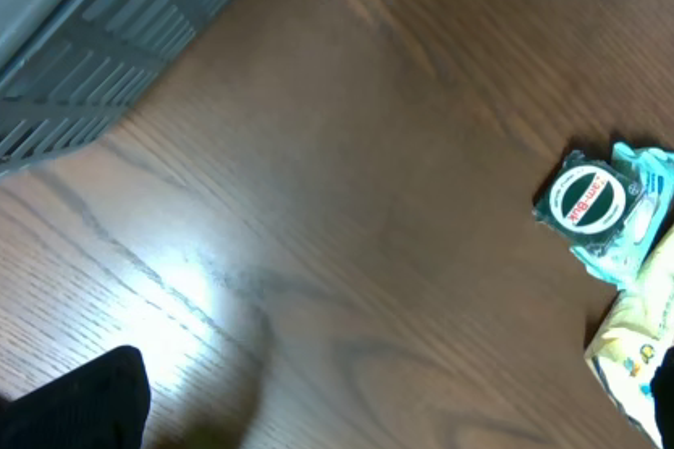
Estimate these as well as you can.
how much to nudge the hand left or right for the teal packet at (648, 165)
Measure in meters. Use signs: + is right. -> 0.204
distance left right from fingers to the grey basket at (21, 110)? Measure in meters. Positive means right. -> -0.141
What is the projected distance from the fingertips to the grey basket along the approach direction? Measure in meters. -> 0.119
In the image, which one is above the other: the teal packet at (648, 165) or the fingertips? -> the teal packet at (648, 165)
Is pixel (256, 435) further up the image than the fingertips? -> no
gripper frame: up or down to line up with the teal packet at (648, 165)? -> down
